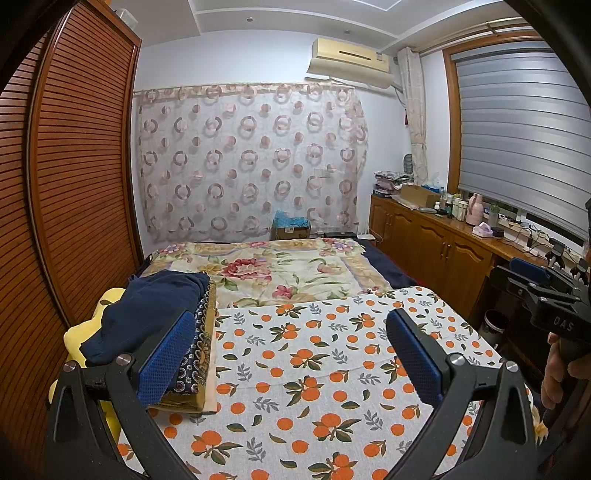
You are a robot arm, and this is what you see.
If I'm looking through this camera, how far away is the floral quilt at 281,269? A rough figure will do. 117 centimetres
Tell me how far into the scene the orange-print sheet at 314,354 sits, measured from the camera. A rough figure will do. 34 centimetres
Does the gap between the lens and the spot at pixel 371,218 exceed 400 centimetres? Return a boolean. False
